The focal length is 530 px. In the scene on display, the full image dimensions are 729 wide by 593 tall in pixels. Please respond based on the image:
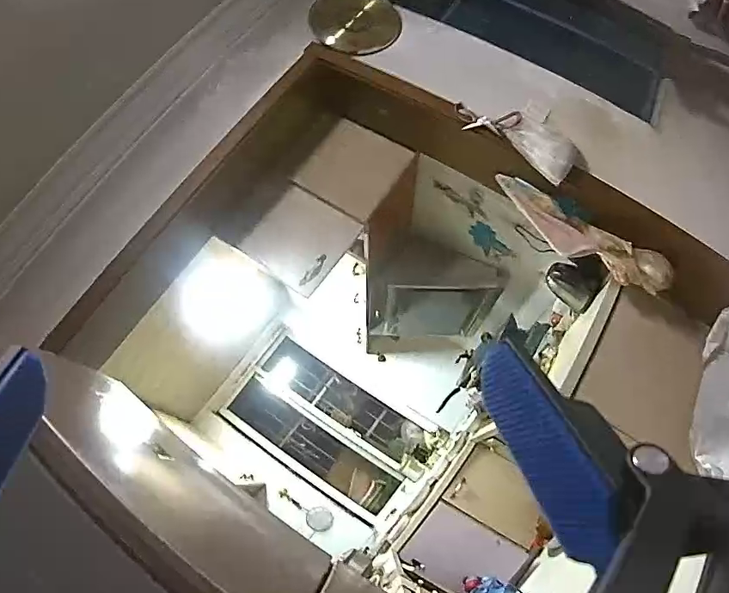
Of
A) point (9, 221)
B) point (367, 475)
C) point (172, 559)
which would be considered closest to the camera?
point (172, 559)

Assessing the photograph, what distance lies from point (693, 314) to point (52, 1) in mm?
2458

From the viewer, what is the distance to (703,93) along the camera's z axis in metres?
1.586

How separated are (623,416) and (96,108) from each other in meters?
2.189

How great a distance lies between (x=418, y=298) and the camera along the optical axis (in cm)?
254.9

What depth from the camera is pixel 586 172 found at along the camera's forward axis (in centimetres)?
159.8

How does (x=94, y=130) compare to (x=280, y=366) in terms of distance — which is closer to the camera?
(x=94, y=130)

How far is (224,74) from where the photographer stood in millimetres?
1820

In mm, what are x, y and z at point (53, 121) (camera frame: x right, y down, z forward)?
(-1075, -587, 1532)

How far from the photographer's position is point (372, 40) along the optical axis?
1.770m

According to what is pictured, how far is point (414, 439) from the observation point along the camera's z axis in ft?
11.126

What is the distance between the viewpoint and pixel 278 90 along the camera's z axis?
5.619 ft

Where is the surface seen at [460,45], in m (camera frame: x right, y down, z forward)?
(0.398, -0.933, 1.835)

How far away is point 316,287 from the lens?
1742 mm

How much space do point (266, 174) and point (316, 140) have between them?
0.229 metres

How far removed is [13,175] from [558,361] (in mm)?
2114

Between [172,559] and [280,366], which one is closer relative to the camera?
[172,559]

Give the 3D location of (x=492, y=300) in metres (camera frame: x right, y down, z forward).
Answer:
(0.639, 0.035, 2.595)

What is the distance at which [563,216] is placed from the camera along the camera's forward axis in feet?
5.567

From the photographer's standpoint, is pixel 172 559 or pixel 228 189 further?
pixel 228 189

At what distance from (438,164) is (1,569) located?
1846 millimetres

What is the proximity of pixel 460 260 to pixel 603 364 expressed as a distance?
3.192ft

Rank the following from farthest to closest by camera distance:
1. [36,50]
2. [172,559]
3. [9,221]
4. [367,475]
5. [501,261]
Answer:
1. [367,475]
2. [501,261]
3. [9,221]
4. [36,50]
5. [172,559]
